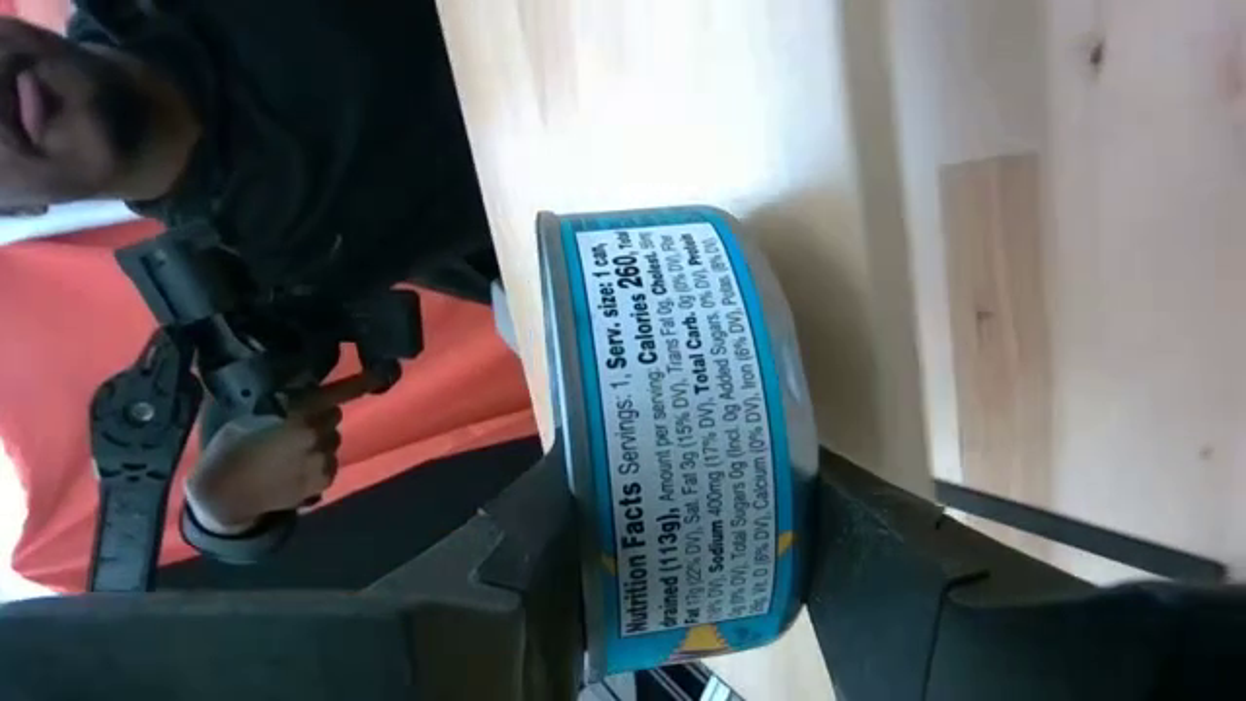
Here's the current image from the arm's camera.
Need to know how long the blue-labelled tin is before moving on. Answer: 71 millimetres.
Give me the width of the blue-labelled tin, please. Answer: It measures about 36 millimetres.
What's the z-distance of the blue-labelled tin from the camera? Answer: Depth: 89 millimetres.
